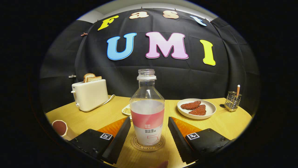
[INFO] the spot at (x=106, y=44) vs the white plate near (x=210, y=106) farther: the spot at (x=106, y=44)
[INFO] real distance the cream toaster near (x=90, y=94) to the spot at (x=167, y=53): 61 centimetres
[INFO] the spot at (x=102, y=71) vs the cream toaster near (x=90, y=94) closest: the cream toaster near (x=90, y=94)
